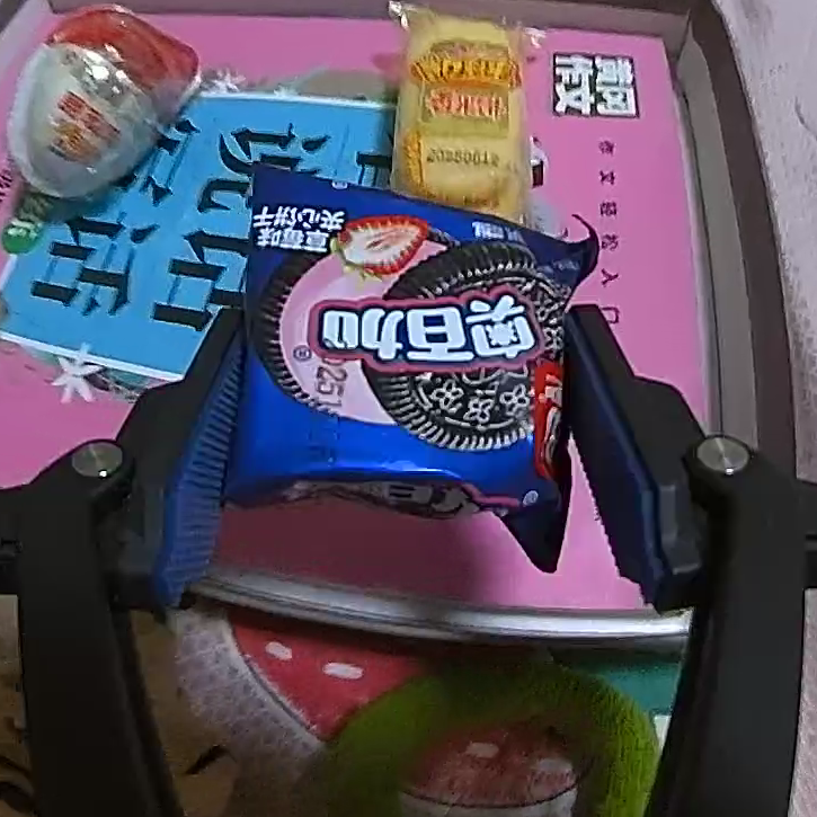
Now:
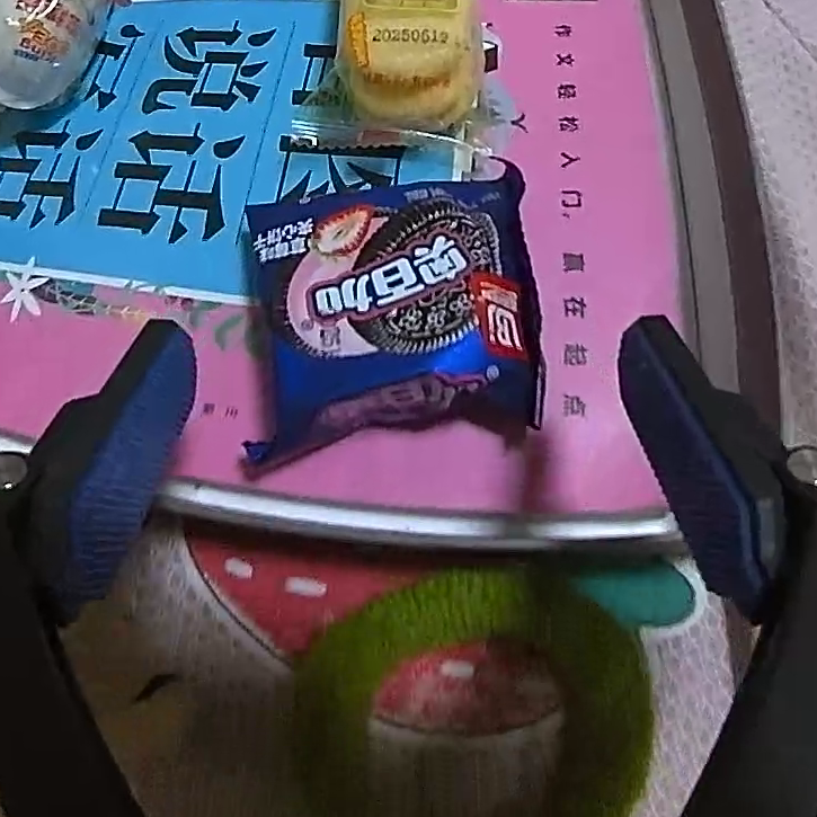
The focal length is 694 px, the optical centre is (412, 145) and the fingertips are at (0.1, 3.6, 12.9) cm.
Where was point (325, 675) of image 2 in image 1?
[359, 750]
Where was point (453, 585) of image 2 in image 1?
[482, 675]
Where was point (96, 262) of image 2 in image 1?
[150, 354]
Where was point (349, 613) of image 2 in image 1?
[384, 695]
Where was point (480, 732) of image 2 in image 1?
[501, 806]
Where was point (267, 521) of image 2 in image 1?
[305, 611]
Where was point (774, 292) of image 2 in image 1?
[796, 407]
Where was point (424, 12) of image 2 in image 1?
[476, 134]
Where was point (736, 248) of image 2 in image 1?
[762, 365]
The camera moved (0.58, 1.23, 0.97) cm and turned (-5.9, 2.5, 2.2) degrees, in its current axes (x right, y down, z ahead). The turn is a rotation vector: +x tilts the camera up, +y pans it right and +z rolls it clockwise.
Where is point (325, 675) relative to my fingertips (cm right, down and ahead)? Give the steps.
Same point in image 1: (359, 750)
Lens distortion: too large to triangulate
Estimated depth ~ 10.9 cm
Right of the camera ~ -1.8 cm
Down from the camera ~ 10.7 cm
Offset = (right, down, depth) - fingertips = (-1.8, 10.7, 10.9) - (0.1, 3.6, 12.9) = (-1.9, 7.1, -2.0) cm
Between the fingers? no
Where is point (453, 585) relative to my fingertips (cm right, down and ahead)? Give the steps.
Same point in image 1: (482, 675)
Lens distortion: too large to triangulate
Estimated depth ~ 11.9 cm
Right of the camera ~ 0.8 cm
Down from the camera ~ 8.8 cm
Offset = (right, down, depth) - fingertips = (0.8, 8.8, 11.9) - (0.1, 3.6, 12.9) = (0.7, 5.2, -1.0) cm
Between the fingers? no
